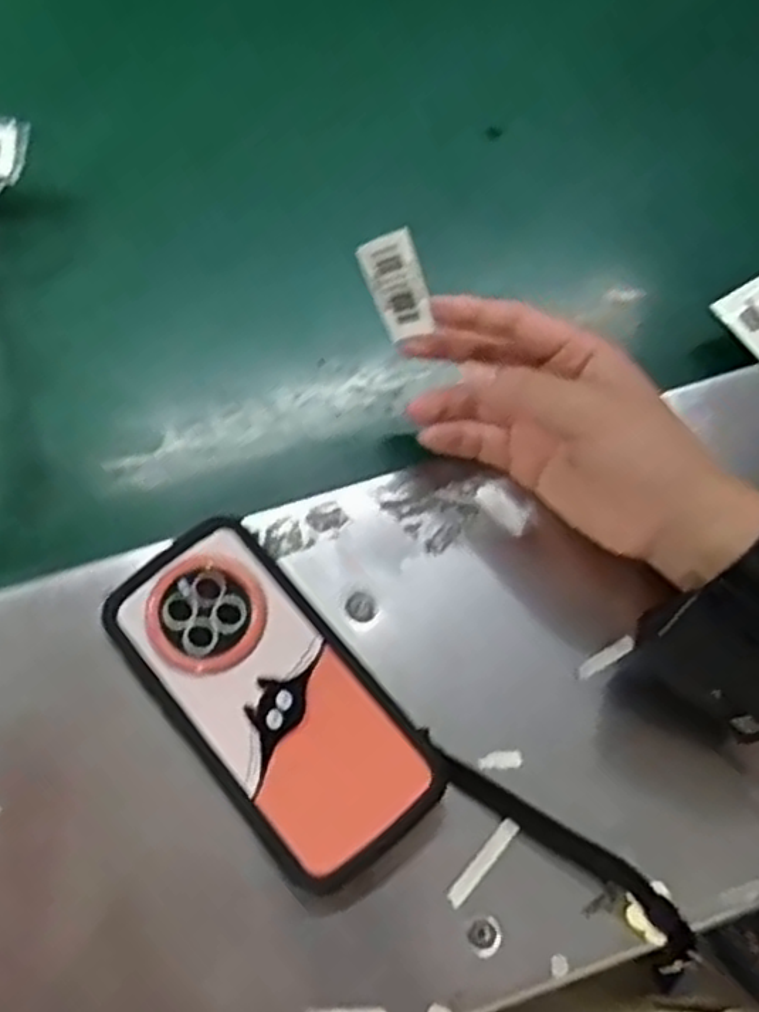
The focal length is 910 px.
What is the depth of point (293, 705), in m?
0.40
